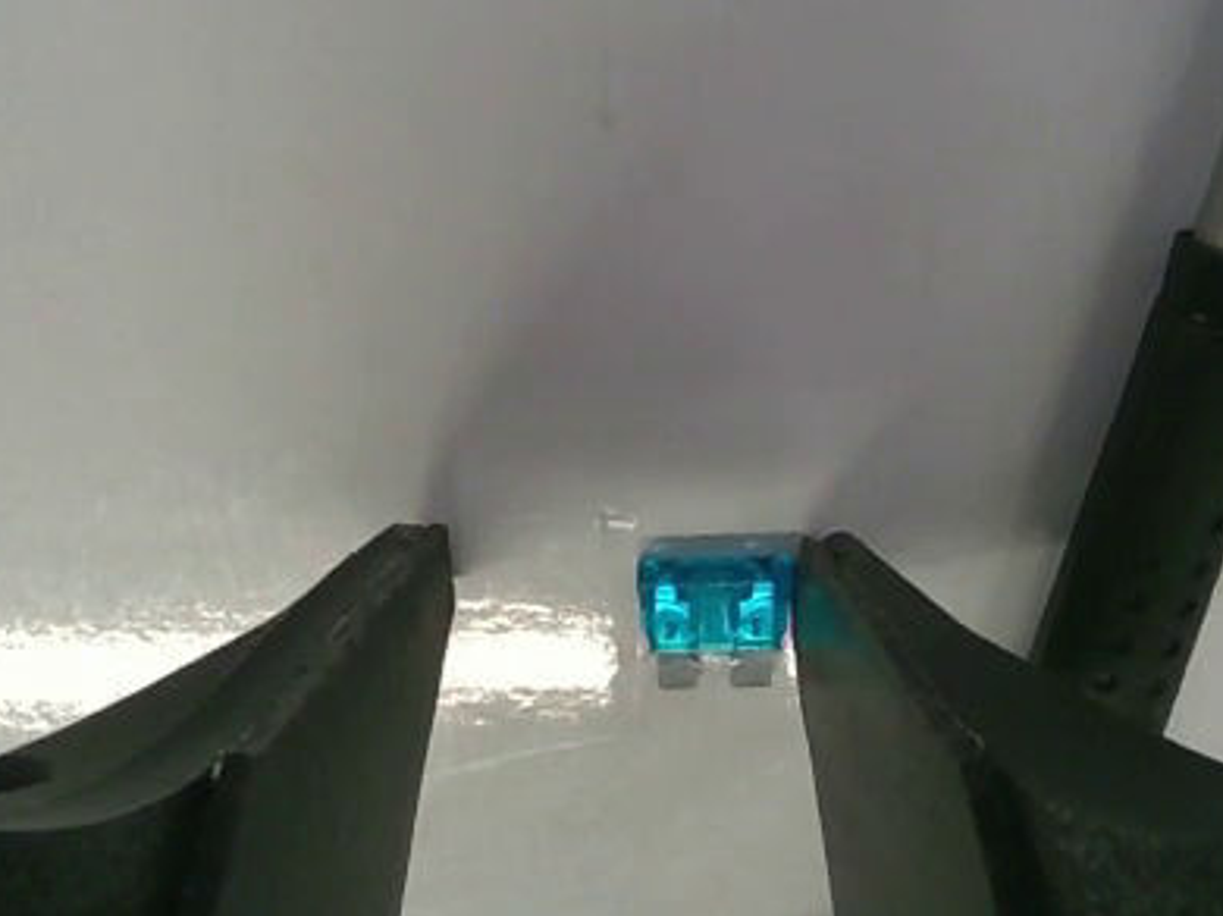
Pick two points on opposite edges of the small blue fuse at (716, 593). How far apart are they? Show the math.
Real span: about 1.5 cm
Edge pixels: (716, 537), (716, 657)
Apparent span = 657 - 537 = 120 px
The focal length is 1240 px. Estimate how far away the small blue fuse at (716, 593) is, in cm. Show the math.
Depth = focal length * real span / apparent span = 1240 * 1.5 / 120 = 15.5 cm
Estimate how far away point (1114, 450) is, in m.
0.137
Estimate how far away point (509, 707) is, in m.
0.161
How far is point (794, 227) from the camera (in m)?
0.136
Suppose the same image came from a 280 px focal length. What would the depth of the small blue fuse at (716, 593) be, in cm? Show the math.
Depth = focal length * real span / apparent span = 280 * 1.5 / 120 = 3.5 cm
